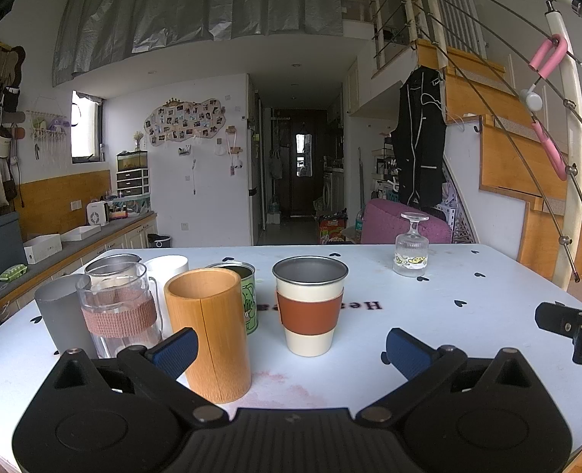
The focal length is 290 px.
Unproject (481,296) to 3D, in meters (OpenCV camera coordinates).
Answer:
(0.353, 0.102, 0.437)

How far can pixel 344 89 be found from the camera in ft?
9.145

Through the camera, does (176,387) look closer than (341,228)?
Yes

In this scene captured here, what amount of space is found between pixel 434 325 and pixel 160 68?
270.4 cm

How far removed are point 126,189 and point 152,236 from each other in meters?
0.607

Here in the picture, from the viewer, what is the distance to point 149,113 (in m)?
2.616

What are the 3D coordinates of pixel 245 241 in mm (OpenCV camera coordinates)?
(-483, 50, 3025)

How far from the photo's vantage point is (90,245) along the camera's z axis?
1.681m

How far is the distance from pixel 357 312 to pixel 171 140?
2.893 m

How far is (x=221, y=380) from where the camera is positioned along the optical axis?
0.231 metres

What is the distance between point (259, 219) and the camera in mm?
3666

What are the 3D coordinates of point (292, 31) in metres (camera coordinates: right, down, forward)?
(0.006, -1.437, 1.627)

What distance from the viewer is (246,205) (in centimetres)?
292.6

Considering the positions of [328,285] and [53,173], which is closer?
[328,285]

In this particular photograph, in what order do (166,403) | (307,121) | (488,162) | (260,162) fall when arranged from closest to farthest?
(166,403), (488,162), (260,162), (307,121)

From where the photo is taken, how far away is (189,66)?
214.3 centimetres

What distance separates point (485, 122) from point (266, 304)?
2.809ft

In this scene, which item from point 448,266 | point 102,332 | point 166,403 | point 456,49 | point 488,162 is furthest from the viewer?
point 456,49

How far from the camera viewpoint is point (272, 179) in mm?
4528

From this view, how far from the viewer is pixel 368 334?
0.357 m

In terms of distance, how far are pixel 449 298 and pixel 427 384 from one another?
0.449 m

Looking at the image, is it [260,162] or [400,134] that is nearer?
[400,134]

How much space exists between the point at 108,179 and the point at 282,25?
95.32 inches
